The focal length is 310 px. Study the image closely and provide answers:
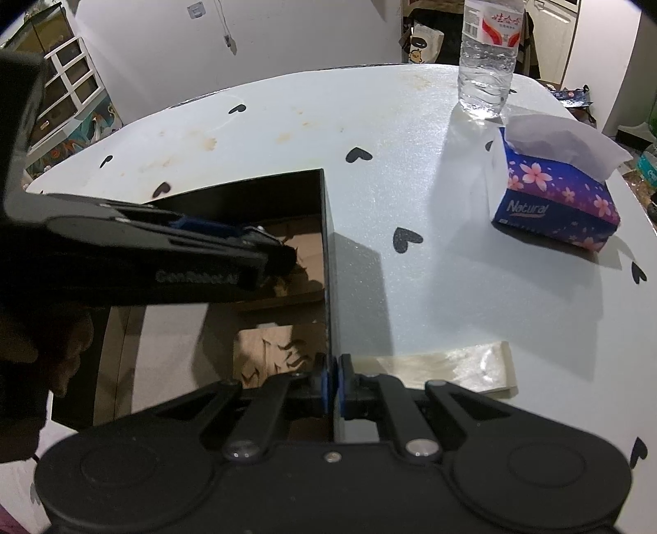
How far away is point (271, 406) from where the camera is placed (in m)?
0.073

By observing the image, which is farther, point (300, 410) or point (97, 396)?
point (97, 396)

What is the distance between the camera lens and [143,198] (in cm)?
31.2

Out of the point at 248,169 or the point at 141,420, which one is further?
the point at 248,169

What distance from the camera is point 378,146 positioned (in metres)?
0.299

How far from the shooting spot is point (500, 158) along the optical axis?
216 mm

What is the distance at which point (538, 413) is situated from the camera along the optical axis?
6.40 inches

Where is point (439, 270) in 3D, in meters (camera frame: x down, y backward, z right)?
(-0.012, -0.223, 0.080)

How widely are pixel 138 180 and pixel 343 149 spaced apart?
0.277 metres

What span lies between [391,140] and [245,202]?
0.600ft

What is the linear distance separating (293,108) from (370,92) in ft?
0.357

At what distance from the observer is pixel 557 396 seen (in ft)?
0.541

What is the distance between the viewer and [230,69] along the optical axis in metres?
0.837

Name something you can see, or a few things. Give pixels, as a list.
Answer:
- black box (326, 229)

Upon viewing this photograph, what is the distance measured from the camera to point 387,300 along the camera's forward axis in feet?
0.710

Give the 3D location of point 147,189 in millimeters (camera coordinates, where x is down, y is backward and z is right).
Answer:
(-120, -319, -236)

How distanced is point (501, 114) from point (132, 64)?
1201 millimetres

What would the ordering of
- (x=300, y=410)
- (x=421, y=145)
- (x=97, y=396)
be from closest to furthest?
(x=300, y=410), (x=97, y=396), (x=421, y=145)
